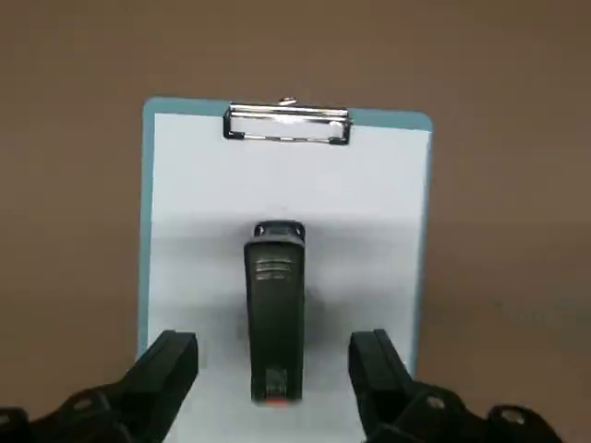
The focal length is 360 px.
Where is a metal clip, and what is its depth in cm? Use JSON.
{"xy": [288, 123], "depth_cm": 27.1}
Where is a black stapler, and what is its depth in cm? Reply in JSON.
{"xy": [276, 305], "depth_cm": 20.7}
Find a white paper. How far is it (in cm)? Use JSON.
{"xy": [204, 185], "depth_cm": 27.5}
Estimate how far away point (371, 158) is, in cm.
27.5
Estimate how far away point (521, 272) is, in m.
0.28
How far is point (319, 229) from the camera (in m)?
0.28
